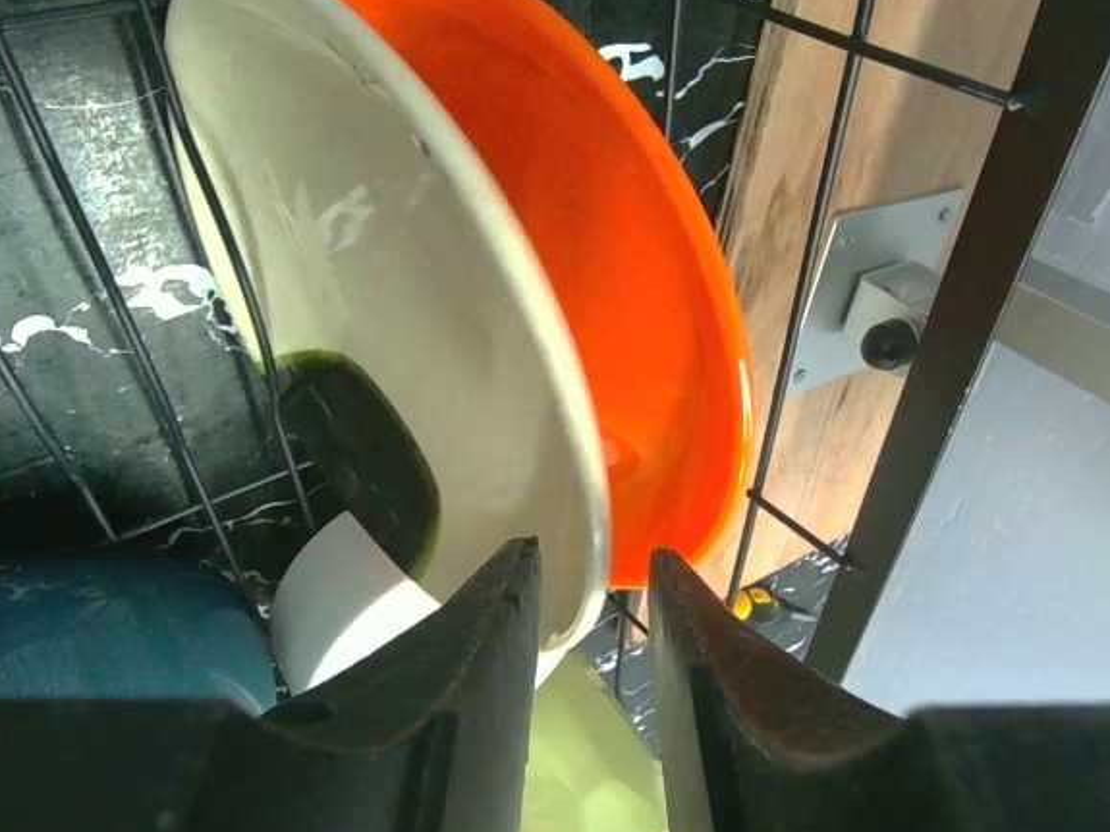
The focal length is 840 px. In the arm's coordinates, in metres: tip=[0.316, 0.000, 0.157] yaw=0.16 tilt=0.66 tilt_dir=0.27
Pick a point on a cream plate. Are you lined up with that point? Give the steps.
Cream plate: pixel (385, 248)
Spot straight below the gripper: (538, 506)
Gap right in the picture ≈ -0.002 m
Gap up in the picture ≈ 0.033 m
Picture right, in the arm's axes = (cos(yaw), sin(yaw)) = (cos(0.16), sin(0.16)) = (0.987, 0.159)
Picture up, in the arm's axes = (-sin(yaw), cos(yaw)) = (-0.159, 0.987)
Move = gap right × picture right + gap up × picture up = -0.002 × (0.987, 0.159) + 0.033 × (-0.159, 0.987) = (-0.007, 0.032) m
Target = tip + move = (0.316, 0.000) + (-0.007, 0.032) = (0.309, 0.032) m
Length of the move = √((-0.007)² + 0.032²) = 0.033 m
Lined up (within 0.02 m)? 0.033 ≥ 0.02, so no
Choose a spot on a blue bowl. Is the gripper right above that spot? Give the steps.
Blue bowl: pixel (112, 624)
Spot straight below the gripper: (538, 506)
Gap right in the picture ≈ -0.082 m
Gap up in the picture ≈ -0.064 m
Picture right, in the arm's axes = (cos(yaw), sin(yaw)) = (cos(0.16), sin(0.16)) = (0.987, 0.159)
Picture up, in the arm's axes = (-sin(yaw), cos(yaw)) = (-0.159, 0.987)
Move = gap right × picture right + gap up × picture up = -0.082 × (0.987, 0.159) + (-0.064) × (-0.159, 0.987) = (-0.071, -0.076) m
Target = tip + move = (0.316, 0.000) + (-0.071, -0.076) = (0.245, -0.076) m
Length of the move = √((-0.071)² + (-0.076)²) = 0.104 m
Lined up (within 0.02 m)? 0.104 ≥ 0.02, so no
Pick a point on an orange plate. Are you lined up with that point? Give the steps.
Orange plate: pixel (562, 132)
Spot straight below the gripper: (538, 506)
Gap right in the picture ≈ 0.029 m
Gap up in the picture ≈ 0.054 m
Picture right, in the arm's axes = (cos(yaw), sin(yaw)) = (cos(0.16), sin(0.16)) = (0.987, 0.159)
Picture up, in the arm's axes = (-sin(yaw), cos(yaw)) = (-0.159, 0.987)
Move = gap right × picture right + gap up × picture up = 0.029 × (0.987, 0.159) + 0.054 × (-0.159, 0.987) = (0.020, 0.058) m
Target = tip + move = (0.316, 0.000) + (0.020, 0.058) = (0.336, 0.058) m
Length of the move = √(0.020² + 0.058²) = 0.061 m
Lined up (within 0.02 m)? 0.061 ≥ 0.02, so no
